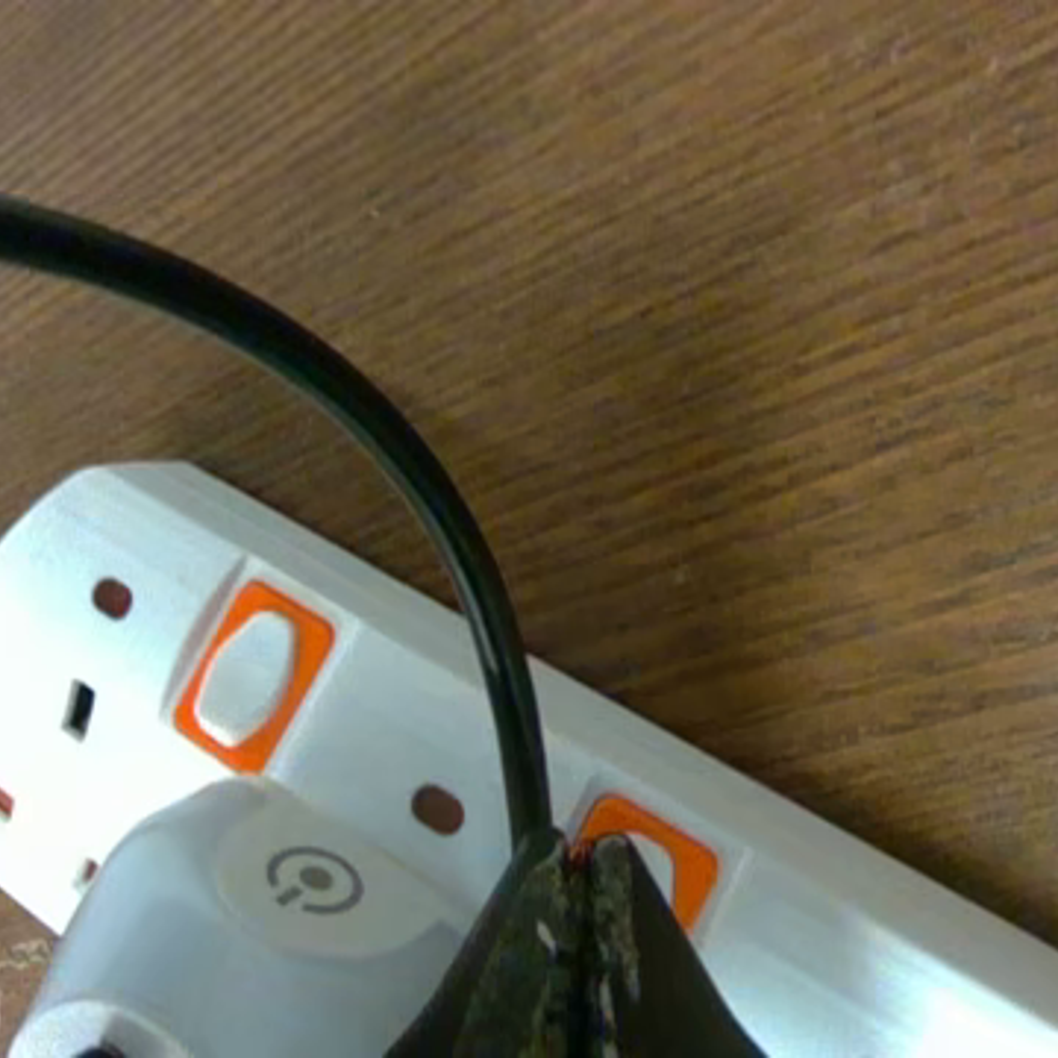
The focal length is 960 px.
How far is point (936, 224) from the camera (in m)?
0.108
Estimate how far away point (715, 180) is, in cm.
11.7
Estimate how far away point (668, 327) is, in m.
0.121
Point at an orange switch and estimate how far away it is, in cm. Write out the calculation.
Location: (263, 659)
Edge pixels: (212, 751), (296, 599)
Size in the image = √((296 - 212)² + (751 - 599)²) = 174 px
True size ≈ 2.2 cm
Distance from the camera = focal length × true size / size in the image = 960 × 2.2 / 174 = 12.1 cm
